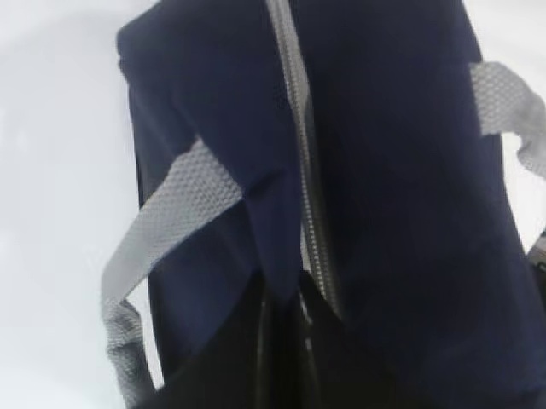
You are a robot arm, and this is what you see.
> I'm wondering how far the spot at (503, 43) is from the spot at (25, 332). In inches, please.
Just about 16.4 in.
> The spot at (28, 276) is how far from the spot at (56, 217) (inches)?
Just about 1.9 in.
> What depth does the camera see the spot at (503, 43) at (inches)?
12.4 in or so.
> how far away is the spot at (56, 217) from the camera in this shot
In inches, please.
Roughly 12.4 in from the viewpoint.
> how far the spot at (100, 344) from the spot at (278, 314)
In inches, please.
approx 10.5 in
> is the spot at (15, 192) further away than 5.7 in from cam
Yes
